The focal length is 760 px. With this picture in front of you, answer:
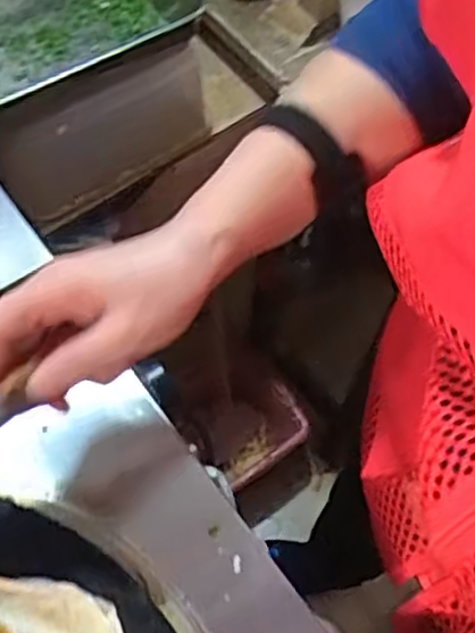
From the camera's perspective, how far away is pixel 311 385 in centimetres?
144.3

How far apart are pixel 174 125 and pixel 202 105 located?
0.124ft

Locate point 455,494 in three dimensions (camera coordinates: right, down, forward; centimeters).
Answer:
(8.9, 7.3, 31.1)

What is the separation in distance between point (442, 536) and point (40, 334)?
0.21m

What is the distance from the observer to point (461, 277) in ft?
0.99

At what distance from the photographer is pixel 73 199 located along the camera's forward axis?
71.7 centimetres

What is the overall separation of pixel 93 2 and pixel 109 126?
136 mm

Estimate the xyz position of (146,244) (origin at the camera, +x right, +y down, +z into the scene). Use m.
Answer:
(-0.048, -0.038, 0.403)

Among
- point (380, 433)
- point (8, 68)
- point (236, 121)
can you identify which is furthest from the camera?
point (236, 121)

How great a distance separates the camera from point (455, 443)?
320 mm

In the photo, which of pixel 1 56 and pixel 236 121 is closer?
pixel 1 56

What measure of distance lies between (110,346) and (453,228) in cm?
17.3

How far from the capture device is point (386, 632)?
1178 mm

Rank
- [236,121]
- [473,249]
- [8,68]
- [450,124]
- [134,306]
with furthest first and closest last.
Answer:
1. [236,121]
2. [8,68]
3. [450,124]
4. [134,306]
5. [473,249]

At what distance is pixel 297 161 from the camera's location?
1.338ft

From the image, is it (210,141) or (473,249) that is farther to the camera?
(210,141)

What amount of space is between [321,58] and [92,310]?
189mm

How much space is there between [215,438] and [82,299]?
940 mm

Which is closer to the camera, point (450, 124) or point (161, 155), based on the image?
point (450, 124)

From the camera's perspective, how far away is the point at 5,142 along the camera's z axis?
2.064ft

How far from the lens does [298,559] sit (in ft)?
3.90

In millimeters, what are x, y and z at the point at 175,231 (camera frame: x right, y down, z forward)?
(-33, -45, 407)

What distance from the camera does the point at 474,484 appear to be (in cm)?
30.3
